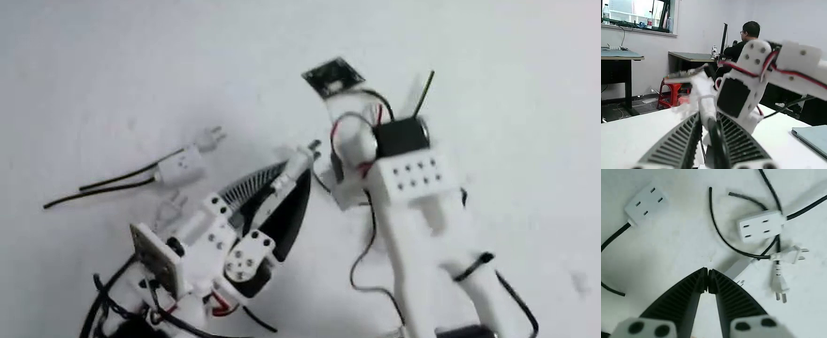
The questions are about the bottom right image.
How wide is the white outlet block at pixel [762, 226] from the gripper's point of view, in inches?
1.2 in

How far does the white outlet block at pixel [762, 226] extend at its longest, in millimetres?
57 mm

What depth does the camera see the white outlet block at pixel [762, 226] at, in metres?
0.183 m

